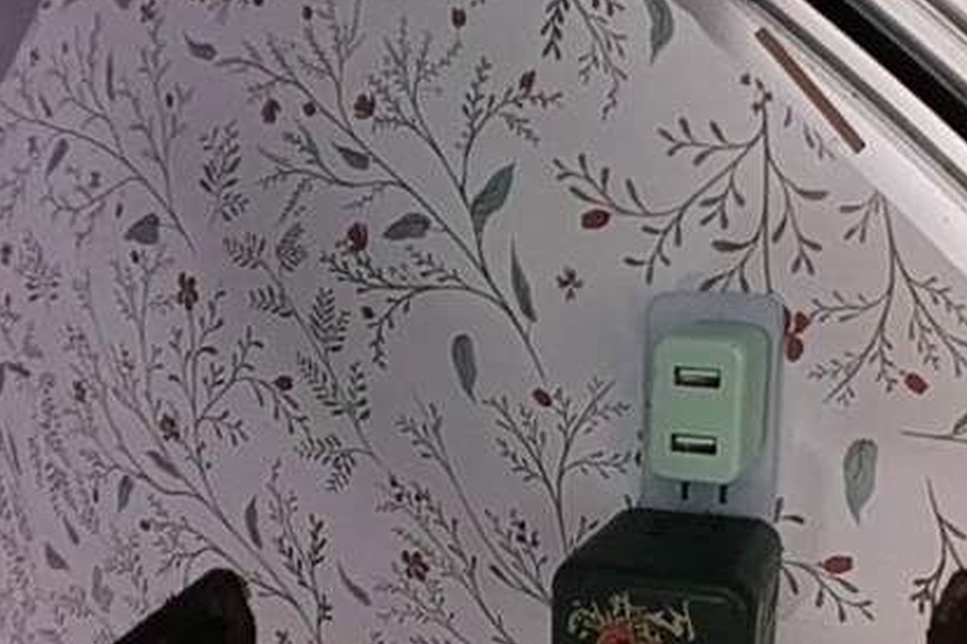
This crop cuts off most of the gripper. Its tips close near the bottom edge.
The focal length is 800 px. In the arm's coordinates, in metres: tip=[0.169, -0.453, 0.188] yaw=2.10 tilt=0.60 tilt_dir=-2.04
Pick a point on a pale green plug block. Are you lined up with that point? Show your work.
Pale green plug block: pixel (708, 394)
Spot straight below the gripper: (751, 444)
Gap right in the image ≈ -0.011 m
Gap up in the image ≈ 0.015 m
Image right, in the arm's axes = (cos(yaw), sin(yaw)) = (cos(2.10), sin(2.10)) = (-0.505, 0.863)
Image up, in the arm's axes = (-sin(yaw), cos(yaw)) = (-0.863, -0.505)
Move = gap right × image right + gap up × image up = -0.011 × (-0.505, 0.863) + 0.015 × (-0.863, -0.505) = (-0.007, -0.017) m
New position = tip + move = (0.169, -0.453) + (-0.007, -0.017) = (0.162, -0.470) m
Distance to move = √((-0.007)² + (-0.017)²) = 0.018 m
Lined up (within 0.02 m)? 0.018 < 0.02, so yes
